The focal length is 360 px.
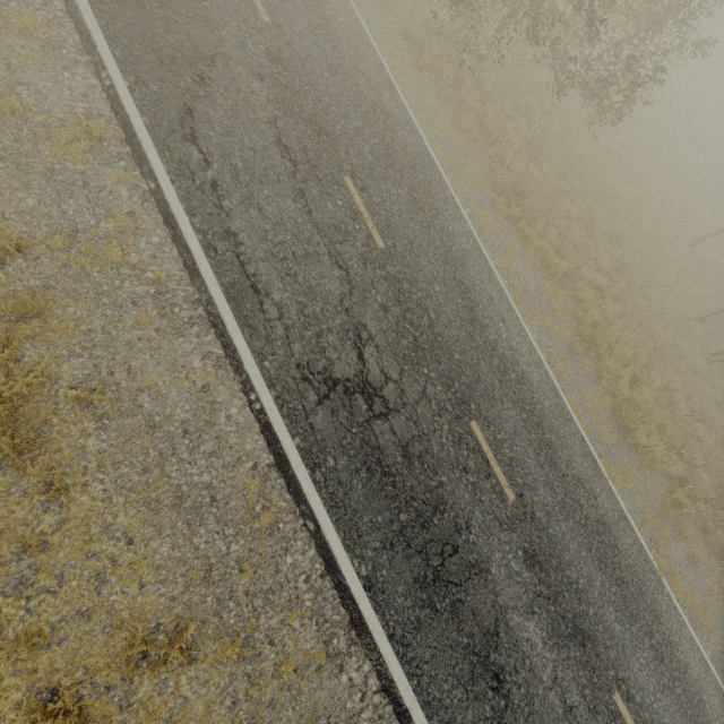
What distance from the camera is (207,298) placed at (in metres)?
5.65

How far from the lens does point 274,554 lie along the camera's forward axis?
200 inches

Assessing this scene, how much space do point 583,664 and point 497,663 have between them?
7.36ft

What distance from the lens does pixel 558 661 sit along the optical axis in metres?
6.60

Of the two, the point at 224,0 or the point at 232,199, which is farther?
the point at 224,0

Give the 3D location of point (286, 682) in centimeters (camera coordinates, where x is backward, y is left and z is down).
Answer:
(-468, 97, 415)

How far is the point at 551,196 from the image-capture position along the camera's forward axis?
509 inches

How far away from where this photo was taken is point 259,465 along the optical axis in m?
5.29

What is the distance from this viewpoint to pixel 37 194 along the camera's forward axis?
5.04m

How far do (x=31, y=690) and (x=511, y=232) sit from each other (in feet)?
43.4

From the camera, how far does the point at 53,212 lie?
506cm

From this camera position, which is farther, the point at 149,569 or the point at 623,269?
the point at 623,269

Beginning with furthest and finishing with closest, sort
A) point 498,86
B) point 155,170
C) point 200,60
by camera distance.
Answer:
1. point 498,86
2. point 200,60
3. point 155,170

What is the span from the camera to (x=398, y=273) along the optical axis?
7719mm

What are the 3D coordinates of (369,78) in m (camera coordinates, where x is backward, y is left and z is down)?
(-9.62, -0.20, -7.53)

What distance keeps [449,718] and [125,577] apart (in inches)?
200

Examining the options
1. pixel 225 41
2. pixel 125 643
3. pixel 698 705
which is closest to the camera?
pixel 125 643

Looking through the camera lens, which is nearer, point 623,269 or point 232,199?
point 232,199

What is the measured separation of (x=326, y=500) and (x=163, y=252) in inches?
180

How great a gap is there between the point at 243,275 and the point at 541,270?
9.30m

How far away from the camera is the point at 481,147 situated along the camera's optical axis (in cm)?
1197

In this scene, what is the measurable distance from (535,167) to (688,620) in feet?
46.1

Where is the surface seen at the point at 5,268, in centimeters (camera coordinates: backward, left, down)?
(-459, 452, -118)
